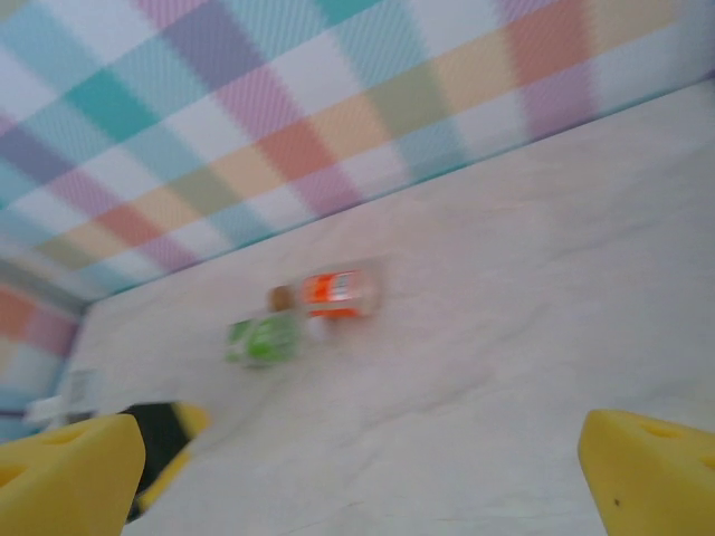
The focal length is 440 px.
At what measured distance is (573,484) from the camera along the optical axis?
0.381 m

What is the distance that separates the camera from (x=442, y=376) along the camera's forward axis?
0.488 meters

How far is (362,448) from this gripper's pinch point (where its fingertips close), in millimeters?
428

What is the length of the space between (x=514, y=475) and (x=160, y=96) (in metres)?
0.594

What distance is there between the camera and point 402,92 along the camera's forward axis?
0.558m

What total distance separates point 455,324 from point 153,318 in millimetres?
560

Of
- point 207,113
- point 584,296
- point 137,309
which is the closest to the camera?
point 584,296

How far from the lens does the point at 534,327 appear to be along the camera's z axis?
0.468 meters

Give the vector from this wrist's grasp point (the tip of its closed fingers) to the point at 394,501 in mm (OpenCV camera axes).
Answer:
(42, 201, 350)

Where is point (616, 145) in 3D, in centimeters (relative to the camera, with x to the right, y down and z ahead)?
(32.5, -15.3, 53.6)

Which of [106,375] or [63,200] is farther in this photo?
[106,375]

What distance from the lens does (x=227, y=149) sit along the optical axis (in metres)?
0.629

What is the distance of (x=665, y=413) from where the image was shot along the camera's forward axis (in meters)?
0.377

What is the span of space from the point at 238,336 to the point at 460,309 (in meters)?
0.293

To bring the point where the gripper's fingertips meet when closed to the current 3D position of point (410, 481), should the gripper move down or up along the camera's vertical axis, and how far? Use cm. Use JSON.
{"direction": "down", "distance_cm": 18.2}

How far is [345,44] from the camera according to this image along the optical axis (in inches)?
19.97

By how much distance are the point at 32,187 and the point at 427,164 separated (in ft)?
2.022

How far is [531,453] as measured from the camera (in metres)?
0.408

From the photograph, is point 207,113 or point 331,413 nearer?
point 331,413

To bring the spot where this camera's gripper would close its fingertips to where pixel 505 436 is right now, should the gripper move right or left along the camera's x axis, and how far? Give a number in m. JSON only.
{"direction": "right", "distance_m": 0.148}

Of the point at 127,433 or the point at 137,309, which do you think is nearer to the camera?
the point at 127,433

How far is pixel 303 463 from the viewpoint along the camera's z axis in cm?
51.1

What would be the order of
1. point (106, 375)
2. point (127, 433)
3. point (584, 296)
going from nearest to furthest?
point (127, 433) → point (584, 296) → point (106, 375)

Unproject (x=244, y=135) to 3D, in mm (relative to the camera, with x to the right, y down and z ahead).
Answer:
(-151, -187, 611)

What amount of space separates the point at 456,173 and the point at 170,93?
40.1 cm

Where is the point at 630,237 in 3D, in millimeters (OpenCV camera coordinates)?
(301, -35, 470)

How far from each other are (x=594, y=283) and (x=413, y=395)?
22.9 cm
